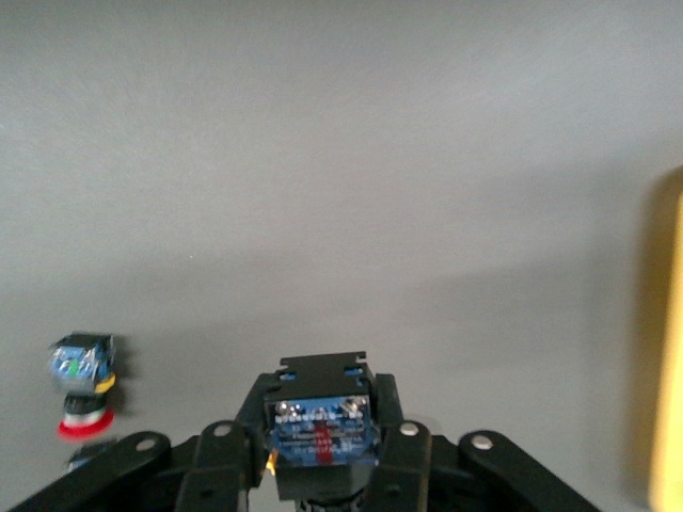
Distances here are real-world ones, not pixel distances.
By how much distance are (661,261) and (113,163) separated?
44.0 cm

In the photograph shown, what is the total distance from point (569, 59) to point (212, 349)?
356 millimetres

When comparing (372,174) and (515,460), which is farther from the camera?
(372,174)

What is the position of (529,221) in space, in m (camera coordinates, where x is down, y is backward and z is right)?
(-0.029, -0.326, 0.147)

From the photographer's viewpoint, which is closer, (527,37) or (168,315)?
(527,37)

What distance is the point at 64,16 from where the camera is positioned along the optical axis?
283 mm

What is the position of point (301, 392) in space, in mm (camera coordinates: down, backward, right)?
(43, -132, -14)

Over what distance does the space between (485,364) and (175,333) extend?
266 mm

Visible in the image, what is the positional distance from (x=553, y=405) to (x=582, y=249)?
14.5cm

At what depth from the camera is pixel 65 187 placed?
0.312 metres

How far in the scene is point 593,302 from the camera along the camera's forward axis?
34.3 cm

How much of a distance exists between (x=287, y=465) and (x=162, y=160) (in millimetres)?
255

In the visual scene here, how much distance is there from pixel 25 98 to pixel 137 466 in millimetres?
312

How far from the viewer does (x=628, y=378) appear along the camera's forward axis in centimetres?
36.2

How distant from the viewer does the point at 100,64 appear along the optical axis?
0.291 meters

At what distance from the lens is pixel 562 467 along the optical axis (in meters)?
0.386

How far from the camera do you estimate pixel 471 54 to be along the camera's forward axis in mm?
294

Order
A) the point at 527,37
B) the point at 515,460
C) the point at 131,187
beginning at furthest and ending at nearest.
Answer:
the point at 131,187
the point at 527,37
the point at 515,460

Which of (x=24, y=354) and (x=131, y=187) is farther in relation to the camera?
(x=24, y=354)

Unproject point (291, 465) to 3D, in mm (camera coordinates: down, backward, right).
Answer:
(67, -132, -17)

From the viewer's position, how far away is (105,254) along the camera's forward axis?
32.7cm

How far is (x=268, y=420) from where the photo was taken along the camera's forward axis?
13.1 centimetres

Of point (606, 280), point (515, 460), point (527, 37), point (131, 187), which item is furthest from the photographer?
point (606, 280)
